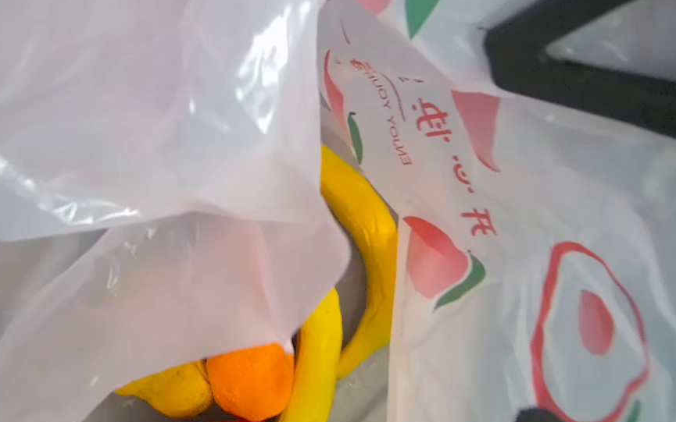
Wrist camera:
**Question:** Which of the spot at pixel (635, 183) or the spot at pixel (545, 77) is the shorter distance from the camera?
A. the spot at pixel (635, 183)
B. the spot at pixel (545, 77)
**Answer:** B.

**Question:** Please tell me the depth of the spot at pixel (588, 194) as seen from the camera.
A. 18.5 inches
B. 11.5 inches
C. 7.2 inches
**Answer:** C.

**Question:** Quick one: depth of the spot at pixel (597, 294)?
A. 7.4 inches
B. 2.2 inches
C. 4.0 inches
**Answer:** A.

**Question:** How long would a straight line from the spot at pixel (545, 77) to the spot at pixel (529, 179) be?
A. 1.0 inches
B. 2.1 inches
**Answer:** B.

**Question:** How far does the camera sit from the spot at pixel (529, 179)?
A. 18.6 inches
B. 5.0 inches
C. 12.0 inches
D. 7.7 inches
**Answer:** D.

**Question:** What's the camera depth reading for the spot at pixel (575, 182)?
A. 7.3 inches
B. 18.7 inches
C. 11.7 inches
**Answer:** A.

